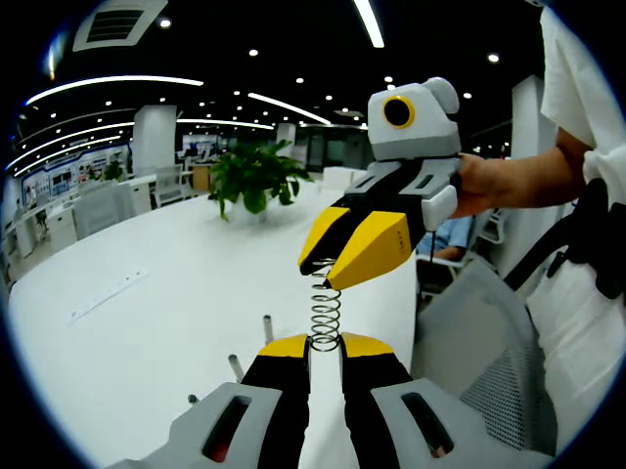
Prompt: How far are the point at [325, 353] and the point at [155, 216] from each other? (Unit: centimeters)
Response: 96.0cm.

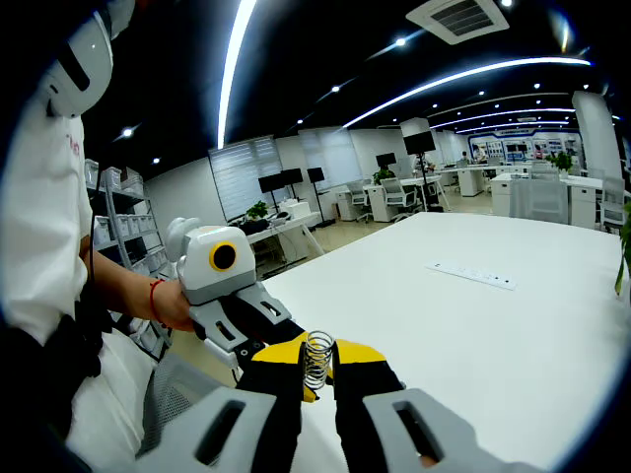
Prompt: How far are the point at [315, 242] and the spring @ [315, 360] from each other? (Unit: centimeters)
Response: 243.0cm.

